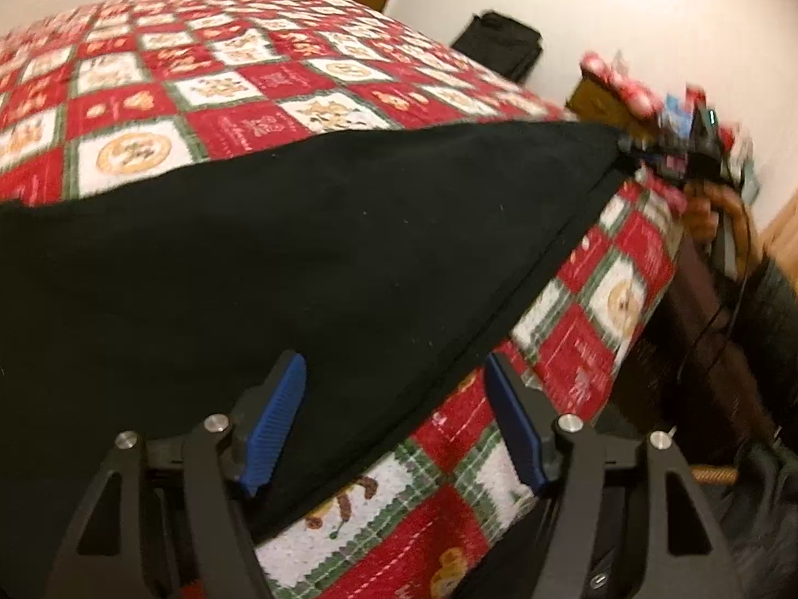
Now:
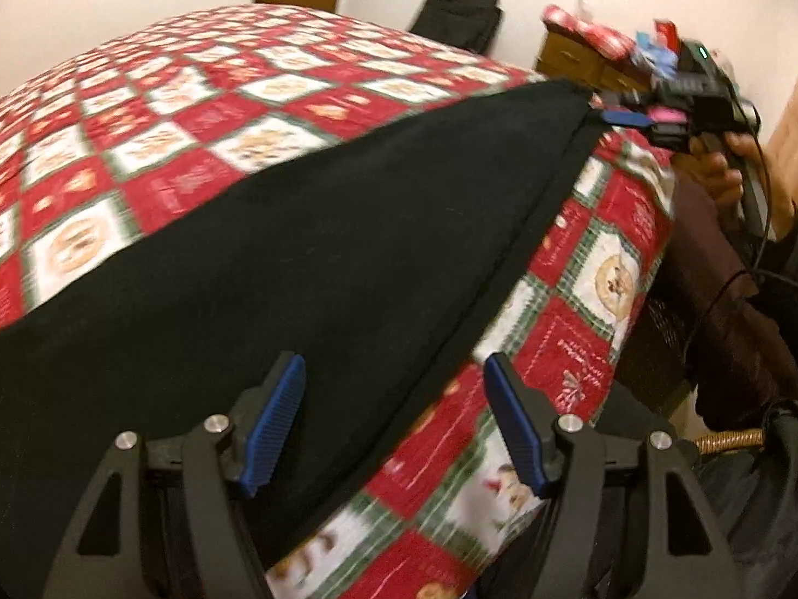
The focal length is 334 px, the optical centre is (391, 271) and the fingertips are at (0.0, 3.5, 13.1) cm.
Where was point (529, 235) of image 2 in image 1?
[559, 247]
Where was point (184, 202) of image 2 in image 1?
[253, 142]
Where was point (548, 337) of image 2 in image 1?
[567, 336]
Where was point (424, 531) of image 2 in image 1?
[459, 488]
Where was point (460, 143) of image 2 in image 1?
[508, 157]
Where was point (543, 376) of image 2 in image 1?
[560, 369]
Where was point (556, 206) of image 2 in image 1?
[583, 230]
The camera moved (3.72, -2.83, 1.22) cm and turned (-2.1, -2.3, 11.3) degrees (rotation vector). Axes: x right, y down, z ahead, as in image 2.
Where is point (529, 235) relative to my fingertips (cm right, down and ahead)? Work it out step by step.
In image 1: (559, 247)
Lens distortion: too large to triangulate
Depth ≈ 21.8 cm
Right of the camera ≈ 9.6 cm
Down from the camera ≈ -2.5 cm
Offset = (right, down, depth) - fingertips = (9.6, -2.5, 21.8) - (0.0, 3.5, 13.1) = (9.6, -6.0, 8.7) cm
Between the fingers? no
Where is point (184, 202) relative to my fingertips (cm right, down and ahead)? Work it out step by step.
In image 1: (253, 142)
Lens distortion: too large to triangulate
Depth ≈ 18.7 cm
Right of the camera ≈ -13.7 cm
Down from the camera ≈ -4.6 cm
Offset = (right, down, depth) - fingertips = (-13.7, -4.6, 18.7) - (0.0, 3.5, 13.1) = (-13.7, -8.1, 5.6) cm
Between the fingers? no
